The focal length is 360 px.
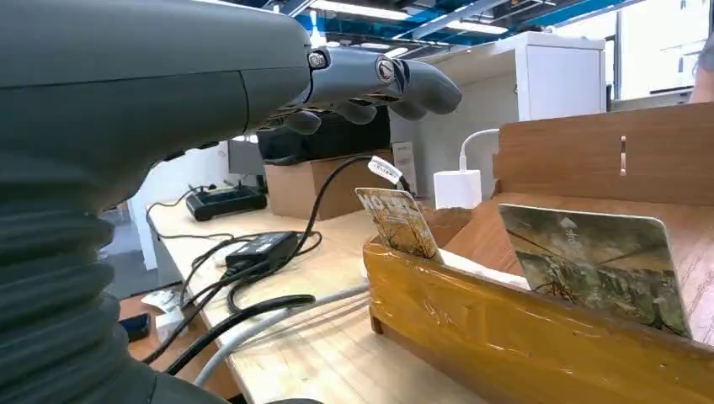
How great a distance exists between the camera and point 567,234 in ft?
0.42

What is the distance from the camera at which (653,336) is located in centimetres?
12.0

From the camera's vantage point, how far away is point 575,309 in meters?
0.14

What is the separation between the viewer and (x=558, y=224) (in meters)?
0.13

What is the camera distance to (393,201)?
0.21 metres

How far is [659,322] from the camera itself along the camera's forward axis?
4.71 inches

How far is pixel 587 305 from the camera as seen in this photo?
0.464 feet
